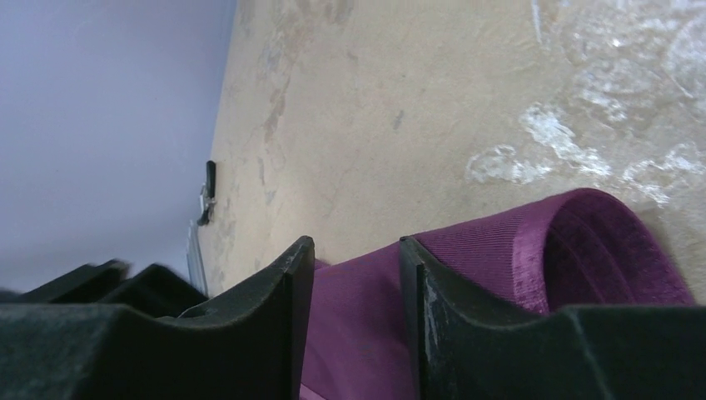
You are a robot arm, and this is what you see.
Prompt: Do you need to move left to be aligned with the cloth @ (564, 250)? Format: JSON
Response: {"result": false}

